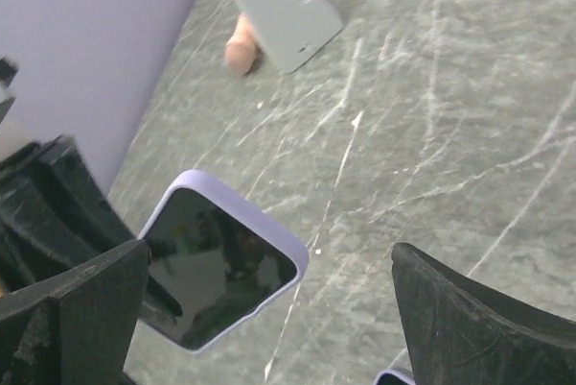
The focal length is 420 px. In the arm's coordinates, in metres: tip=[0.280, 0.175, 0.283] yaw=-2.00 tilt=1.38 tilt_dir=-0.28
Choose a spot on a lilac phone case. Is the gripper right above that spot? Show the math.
Lilac phone case: at (196, 180)
Spot straight below the gripper: (476, 335)
Gap right in the picture ≈ -0.037 m
Gap up in the picture ≈ 0.038 m
Picture right, in the arm's axes = (cos(yaw), sin(yaw)) = (cos(-2.00), sin(-2.00)) = (-0.416, -0.909)
Picture up, in the arm's axes = (-sin(yaw), cos(yaw)) = (0.909, -0.416)
Move = gap right × picture right + gap up × picture up = -0.037 × (-0.416, -0.909) + 0.038 × (0.909, -0.416) = (0.050, 0.018) m
Goal = tip + move = (0.280, 0.175) + (0.050, 0.018) = (0.330, 0.193) m
Length of the move = √(0.050² + 0.018²) = 0.053 m
Lined up (within 0.02 m)? 0.053 ≥ 0.02, so no
